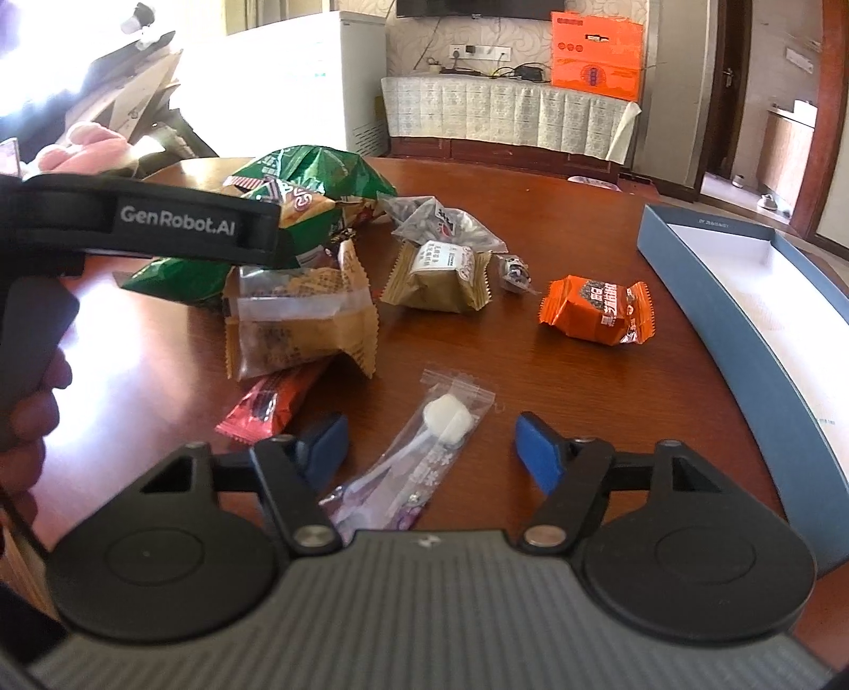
If a tool must reach the small orange packet seen at (590, 310) from the side facing the brown packet seen at (438, 276), is that left or right, from the camera's view? Format: JSON

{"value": "left"}

If someone pokes the right side of the small orange packet seen at (590, 310) from the camera's perspective, does it slide farther or closer with respect to the brown packet seen at (438, 276)? Format: JSON

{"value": "closer"}

